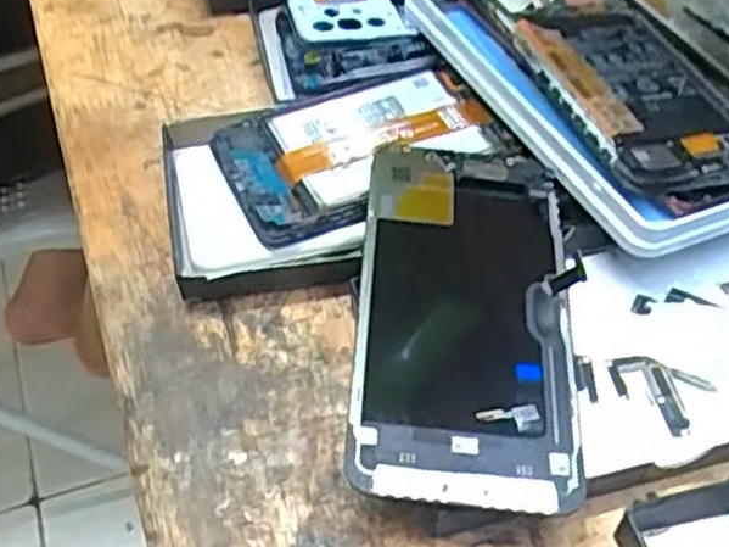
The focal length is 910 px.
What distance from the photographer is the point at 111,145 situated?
40.9 cm

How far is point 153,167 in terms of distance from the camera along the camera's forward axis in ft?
1.309

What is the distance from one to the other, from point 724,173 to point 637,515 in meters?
0.138

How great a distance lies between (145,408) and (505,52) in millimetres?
215

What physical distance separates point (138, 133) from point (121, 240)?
0.064 metres

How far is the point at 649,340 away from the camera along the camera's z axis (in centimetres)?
33.8

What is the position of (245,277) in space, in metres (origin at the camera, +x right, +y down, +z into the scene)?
(-0.046, 0.001, 0.347)

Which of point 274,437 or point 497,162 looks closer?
point 274,437

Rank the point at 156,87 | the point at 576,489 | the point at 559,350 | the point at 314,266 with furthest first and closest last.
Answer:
the point at 156,87
the point at 314,266
the point at 559,350
the point at 576,489

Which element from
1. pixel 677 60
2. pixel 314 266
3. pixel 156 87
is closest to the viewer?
pixel 314 266

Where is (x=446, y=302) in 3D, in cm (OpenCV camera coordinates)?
(5.5, 2.0, 61.1)

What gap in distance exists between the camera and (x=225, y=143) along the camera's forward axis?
37.8cm

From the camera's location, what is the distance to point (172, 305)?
354 mm

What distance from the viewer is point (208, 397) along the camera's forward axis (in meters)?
0.325

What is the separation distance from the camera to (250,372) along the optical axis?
0.332m

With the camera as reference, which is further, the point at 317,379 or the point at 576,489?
the point at 317,379

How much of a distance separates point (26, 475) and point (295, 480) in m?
0.871

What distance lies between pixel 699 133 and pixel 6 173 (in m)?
0.586

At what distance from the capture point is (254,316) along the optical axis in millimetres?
350

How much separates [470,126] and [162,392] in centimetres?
16.8

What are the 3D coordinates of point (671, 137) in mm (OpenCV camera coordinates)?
(116, -52, 352)

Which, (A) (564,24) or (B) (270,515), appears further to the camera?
(A) (564,24)

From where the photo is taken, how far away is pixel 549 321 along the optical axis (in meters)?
0.326
